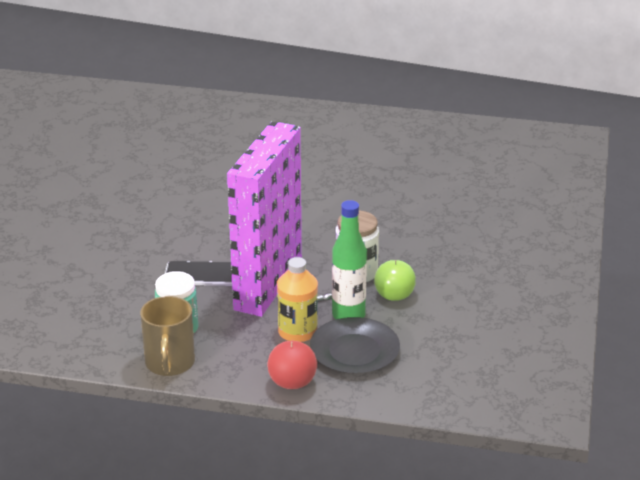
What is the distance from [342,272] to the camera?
2.362 metres

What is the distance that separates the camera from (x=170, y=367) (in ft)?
7.509

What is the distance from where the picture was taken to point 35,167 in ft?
9.434

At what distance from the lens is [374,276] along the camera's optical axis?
8.286 feet

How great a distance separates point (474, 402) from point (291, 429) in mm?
1034

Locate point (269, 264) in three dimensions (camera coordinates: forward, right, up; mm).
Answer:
(2418, -90, -44)

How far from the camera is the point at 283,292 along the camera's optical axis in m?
2.328

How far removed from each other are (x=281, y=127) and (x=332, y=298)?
31.9cm

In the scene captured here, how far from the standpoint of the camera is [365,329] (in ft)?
7.843

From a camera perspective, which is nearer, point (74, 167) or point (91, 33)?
point (74, 167)

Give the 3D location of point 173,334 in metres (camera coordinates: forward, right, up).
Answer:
(2.252, -0.243, -0.157)

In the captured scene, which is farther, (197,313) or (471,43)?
(471,43)

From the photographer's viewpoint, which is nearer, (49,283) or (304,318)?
(304,318)

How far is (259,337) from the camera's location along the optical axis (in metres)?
2.387

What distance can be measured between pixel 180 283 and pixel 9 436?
104.5 cm

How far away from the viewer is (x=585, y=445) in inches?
84.78

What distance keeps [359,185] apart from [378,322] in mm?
491
